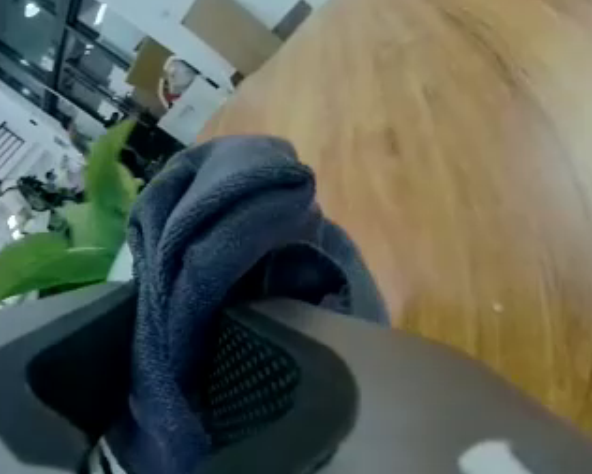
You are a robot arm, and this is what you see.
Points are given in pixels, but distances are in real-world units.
From the point at (88, 94) to the point at (315, 141) it is 225.2 in.
As the crow flies, the point at (55, 79) to the point at (165, 293) is 254.2 in.
The estimated depth of the point at (420, 90) from the camera is 11.7 in.
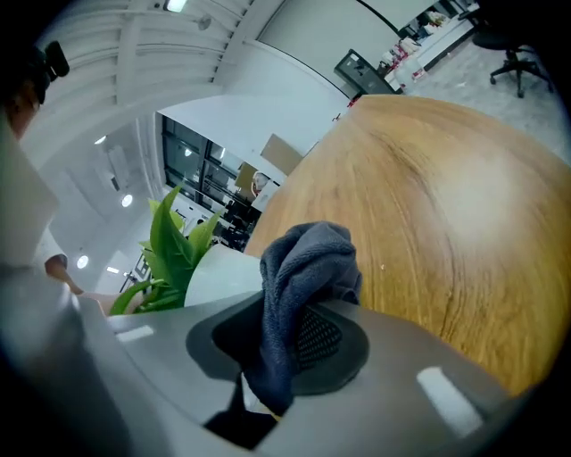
From the point at (225, 166) to the point at (366, 223) it is 196.2 in.
As the crow flies, the point at (238, 202) to the point at (252, 161) is 71.0 in.
The estimated depth of the point at (257, 168) from the camera is 139.7 in.
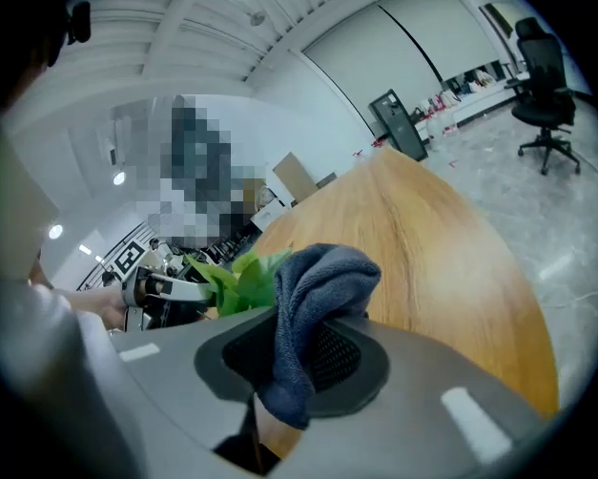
From the point at (243, 153) to the point at (221, 112) it is 48.6 in.
As the crow flies, the point at (355, 177) to the point at (370, 124) is 102.7 in.
The estimated depth of the point at (355, 177) from the camera is 23.9 in.
